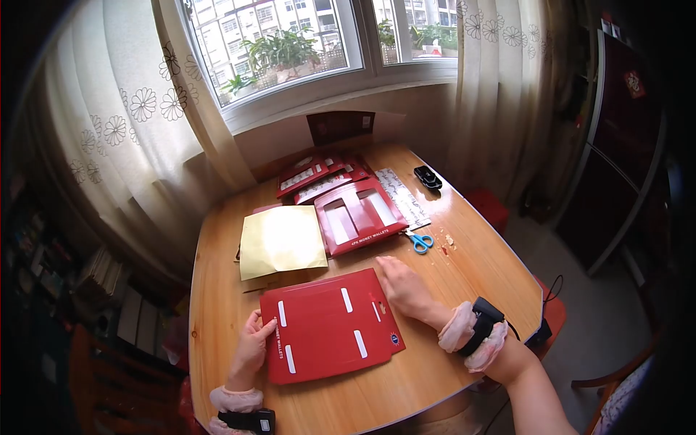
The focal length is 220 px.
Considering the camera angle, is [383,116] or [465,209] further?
[383,116]

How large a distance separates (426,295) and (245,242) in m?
0.44

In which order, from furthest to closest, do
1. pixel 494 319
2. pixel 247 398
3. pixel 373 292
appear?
pixel 373 292 → pixel 494 319 → pixel 247 398

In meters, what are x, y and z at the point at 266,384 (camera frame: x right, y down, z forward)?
(-0.151, 0.329, 0.327)

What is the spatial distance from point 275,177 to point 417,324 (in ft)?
2.35

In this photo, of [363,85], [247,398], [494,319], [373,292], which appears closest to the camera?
[247,398]

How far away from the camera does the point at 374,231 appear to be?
520 millimetres

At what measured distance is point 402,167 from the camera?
2.436 ft

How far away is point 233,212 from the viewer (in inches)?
29.18

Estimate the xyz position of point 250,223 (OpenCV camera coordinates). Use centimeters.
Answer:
(-26.4, 1.7, 59.1)

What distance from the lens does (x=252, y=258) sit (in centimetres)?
49.5

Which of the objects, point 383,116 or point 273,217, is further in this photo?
point 383,116

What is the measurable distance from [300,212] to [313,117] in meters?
0.35

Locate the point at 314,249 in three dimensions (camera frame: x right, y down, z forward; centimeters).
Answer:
(-7.0, 7.7, 52.8)

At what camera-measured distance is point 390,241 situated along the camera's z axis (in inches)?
20.97

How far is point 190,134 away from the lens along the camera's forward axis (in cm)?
61.1

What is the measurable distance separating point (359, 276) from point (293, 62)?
39.41 inches

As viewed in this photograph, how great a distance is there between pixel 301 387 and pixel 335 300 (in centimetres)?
19.4

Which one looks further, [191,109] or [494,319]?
[191,109]

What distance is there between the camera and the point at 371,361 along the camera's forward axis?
33.8cm

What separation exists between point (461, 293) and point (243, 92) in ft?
4.18

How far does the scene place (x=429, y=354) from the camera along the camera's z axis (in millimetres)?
327

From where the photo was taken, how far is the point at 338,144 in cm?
83.6
